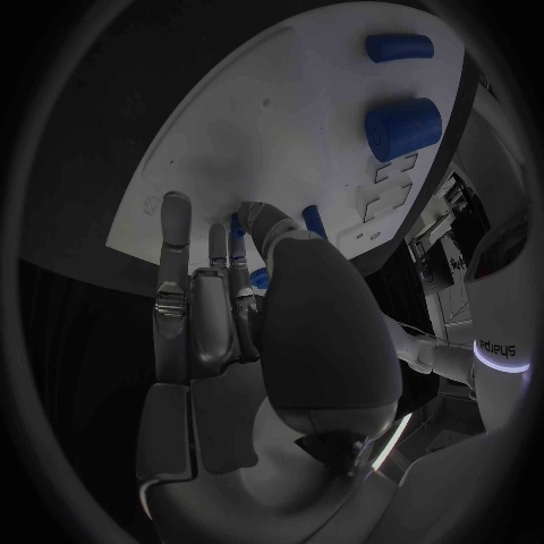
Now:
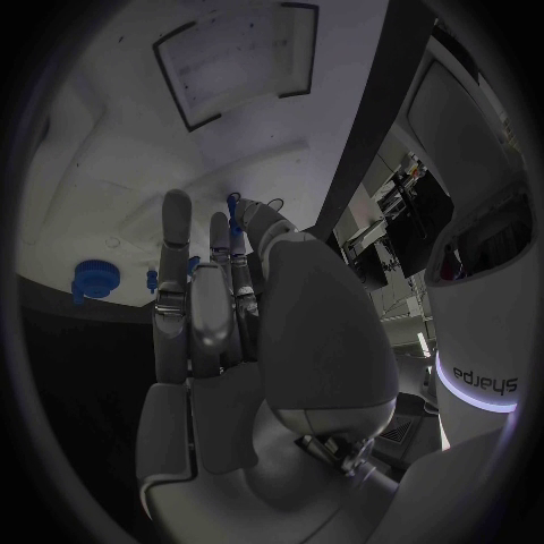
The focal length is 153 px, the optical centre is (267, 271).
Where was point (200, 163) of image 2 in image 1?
[352, 224]
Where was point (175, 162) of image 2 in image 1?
[343, 224]
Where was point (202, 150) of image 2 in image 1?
[355, 219]
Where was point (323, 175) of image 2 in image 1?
[401, 216]
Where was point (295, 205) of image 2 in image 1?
[384, 232]
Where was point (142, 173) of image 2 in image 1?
[329, 229]
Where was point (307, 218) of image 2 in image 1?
[389, 236]
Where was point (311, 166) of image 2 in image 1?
[395, 215]
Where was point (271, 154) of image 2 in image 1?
[380, 217]
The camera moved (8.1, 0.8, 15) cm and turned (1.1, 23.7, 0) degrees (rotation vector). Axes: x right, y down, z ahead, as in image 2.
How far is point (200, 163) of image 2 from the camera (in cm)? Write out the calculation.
In image 1: (352, 224)
Lens distortion: too large to triangulate
Depth ≈ 9.2 cm
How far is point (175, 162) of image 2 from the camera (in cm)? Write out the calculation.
In image 1: (343, 224)
Lens distortion: too large to triangulate
Depth ≈ 8.1 cm
